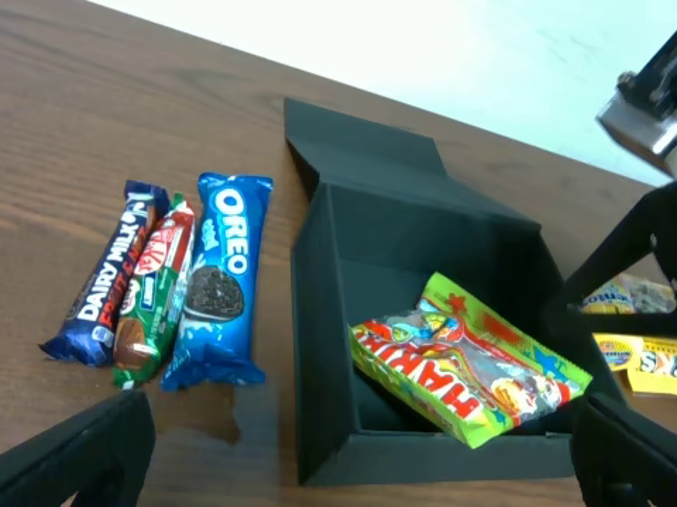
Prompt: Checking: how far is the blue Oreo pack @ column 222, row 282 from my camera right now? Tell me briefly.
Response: Somewhere near 28.5 cm.

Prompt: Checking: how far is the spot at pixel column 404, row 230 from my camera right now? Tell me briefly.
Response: Somewhere near 37.4 cm.

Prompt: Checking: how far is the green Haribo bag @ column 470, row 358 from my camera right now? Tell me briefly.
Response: Somewhere near 30.8 cm.

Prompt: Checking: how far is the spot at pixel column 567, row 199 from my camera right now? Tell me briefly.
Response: Somewhere near 63.1 cm.

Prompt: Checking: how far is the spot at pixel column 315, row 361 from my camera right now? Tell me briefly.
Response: Somewhere near 27.9 cm.

